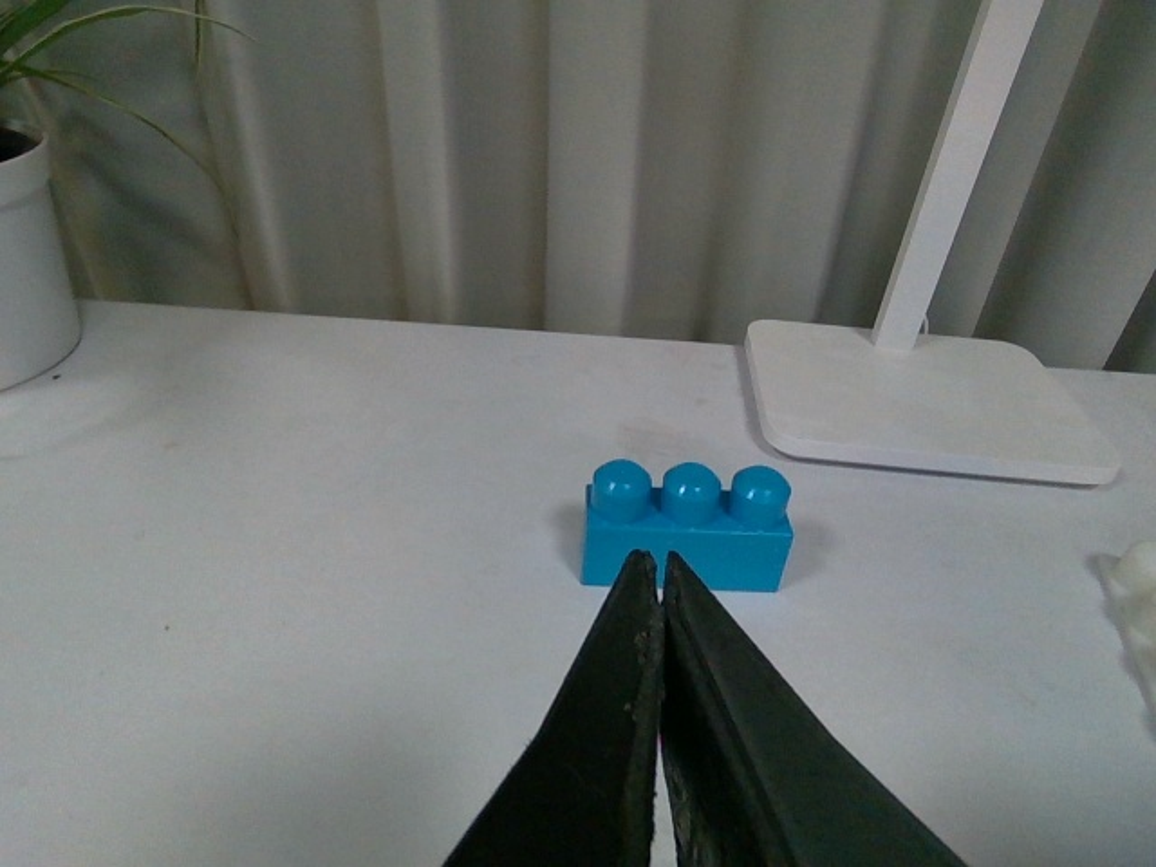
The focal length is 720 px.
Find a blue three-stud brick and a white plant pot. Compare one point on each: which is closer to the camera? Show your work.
Blue three-stud brick: at (687, 526), depth ≈ 33.9 cm
White plant pot: at (33, 253), depth ≈ 47.2 cm
Comparison: 33.9 < 47.2
Answer: blue three-stud brick
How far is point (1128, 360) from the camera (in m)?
0.653
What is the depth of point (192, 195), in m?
0.623
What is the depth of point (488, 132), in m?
0.572
